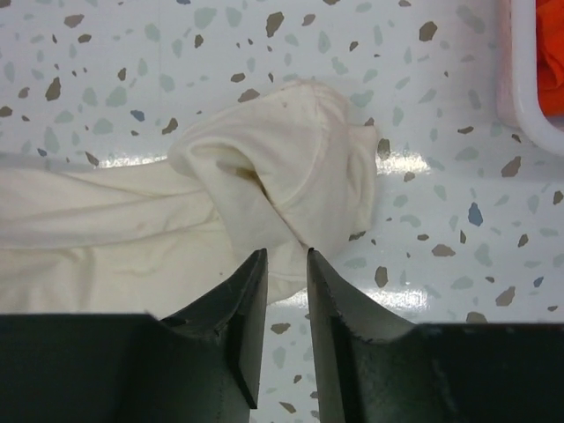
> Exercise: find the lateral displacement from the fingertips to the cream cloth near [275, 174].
left: 0.3 in
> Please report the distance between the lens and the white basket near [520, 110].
8.4 in
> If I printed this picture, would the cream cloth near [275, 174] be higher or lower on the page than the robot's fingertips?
higher
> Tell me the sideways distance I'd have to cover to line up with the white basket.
right: 5.7 in
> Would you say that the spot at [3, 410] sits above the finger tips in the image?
no
